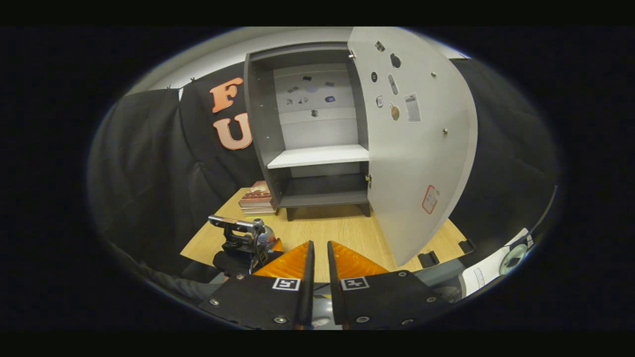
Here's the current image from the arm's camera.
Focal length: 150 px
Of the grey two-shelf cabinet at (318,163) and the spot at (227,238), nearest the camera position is the spot at (227,238).
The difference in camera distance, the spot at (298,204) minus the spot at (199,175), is -0.27 meters.
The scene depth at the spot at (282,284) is 0.07 meters.
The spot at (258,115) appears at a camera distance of 0.44 meters.
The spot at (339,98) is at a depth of 0.64 meters.
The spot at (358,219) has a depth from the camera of 0.64 meters.
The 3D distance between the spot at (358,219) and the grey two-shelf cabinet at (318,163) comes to 0.33 meters.
